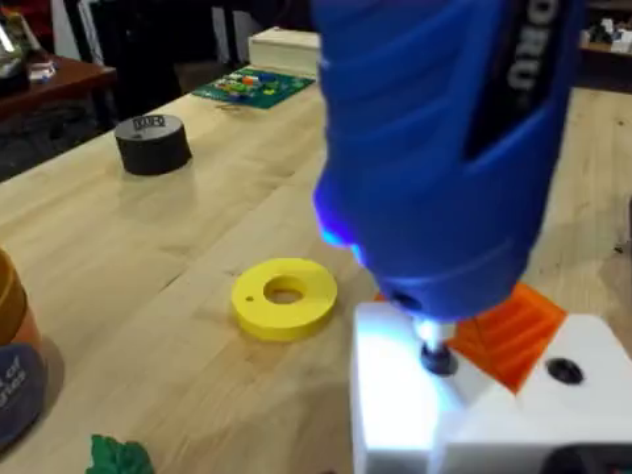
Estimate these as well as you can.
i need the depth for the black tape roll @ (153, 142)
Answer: That's 60.3 cm.
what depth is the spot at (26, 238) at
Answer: It's 51.1 cm away.
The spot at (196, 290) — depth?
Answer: Looks like 43.7 cm.
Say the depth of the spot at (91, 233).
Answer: It's about 51.7 cm away.
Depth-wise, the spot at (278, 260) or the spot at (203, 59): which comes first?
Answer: The closer one is the spot at (278, 260).
